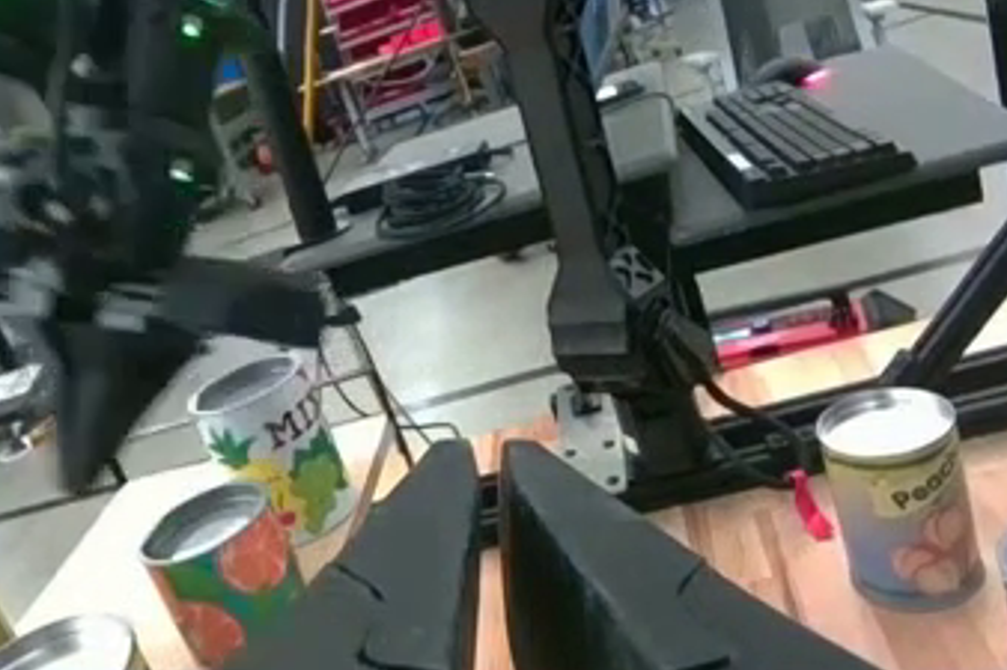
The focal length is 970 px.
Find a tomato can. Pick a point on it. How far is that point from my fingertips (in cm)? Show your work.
Where the fingertips would meet: pixel (487, 481), depth ≈ 11.0 cm
Tomato can: pixel (221, 561), depth ≈ 41.0 cm
Forward = object depth − fingertip depth = 41.0 − 11.0 = 30.0 cm
Right of the fingertips ≈ -8.5 cm
Down from the fingertips ≈ 8.7 cm
Distance = √(forward² + right² + down²) = √(30.0² + (-8.5)² + 8.7²) = 32.4 cm
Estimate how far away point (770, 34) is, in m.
3.368
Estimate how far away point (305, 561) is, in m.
0.483
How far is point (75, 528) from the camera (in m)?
2.991
